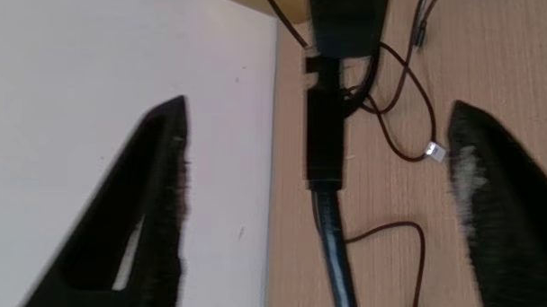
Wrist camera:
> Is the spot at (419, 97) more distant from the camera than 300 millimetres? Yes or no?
Yes
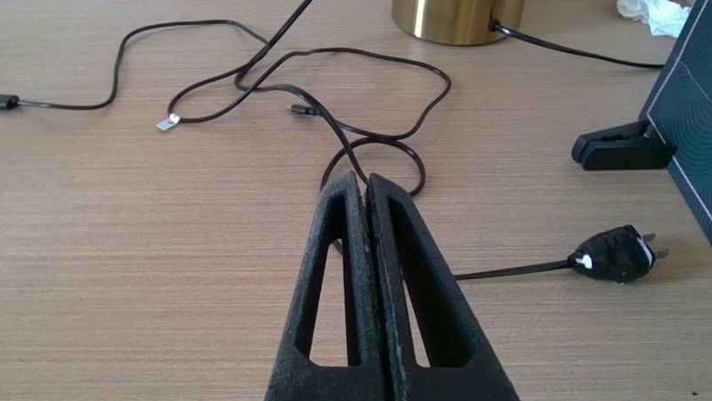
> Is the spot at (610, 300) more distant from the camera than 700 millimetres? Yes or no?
No
